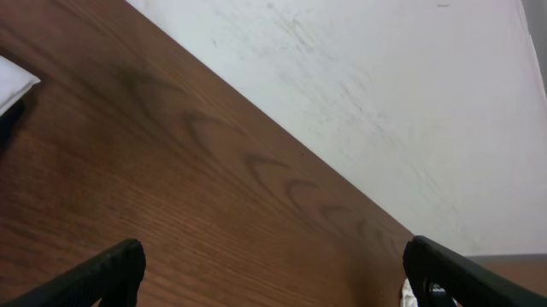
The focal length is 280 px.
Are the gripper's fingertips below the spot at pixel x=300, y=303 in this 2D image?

no

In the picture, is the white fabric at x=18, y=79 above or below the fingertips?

above

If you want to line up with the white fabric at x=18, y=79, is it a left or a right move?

left

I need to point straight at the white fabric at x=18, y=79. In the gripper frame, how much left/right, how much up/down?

left 7.5 in; up 1.3 in

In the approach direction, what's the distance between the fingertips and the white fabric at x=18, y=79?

5.3 in

